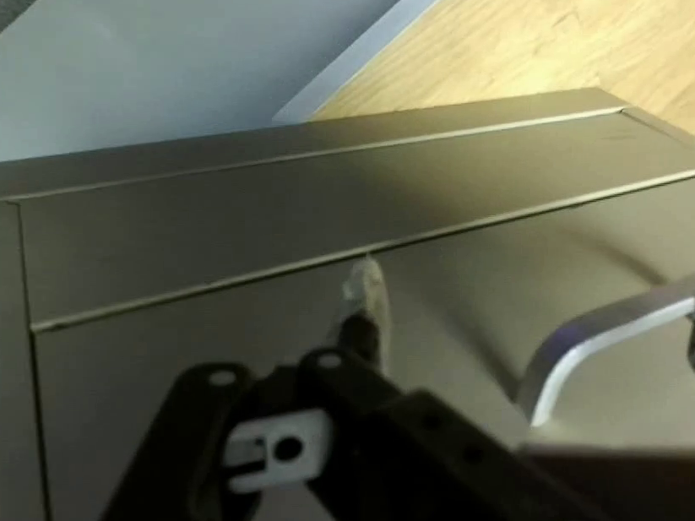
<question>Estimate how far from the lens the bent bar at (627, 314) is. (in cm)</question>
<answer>17.8 cm.</answer>
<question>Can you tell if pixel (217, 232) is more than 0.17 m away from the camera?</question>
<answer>Yep.</answer>
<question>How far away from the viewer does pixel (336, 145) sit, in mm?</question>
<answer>342 mm.</answer>
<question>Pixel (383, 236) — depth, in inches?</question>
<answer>10.5 in.</answer>
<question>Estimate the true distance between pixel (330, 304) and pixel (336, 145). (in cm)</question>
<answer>14.0 cm.</answer>
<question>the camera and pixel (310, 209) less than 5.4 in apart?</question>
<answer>Nope.</answer>
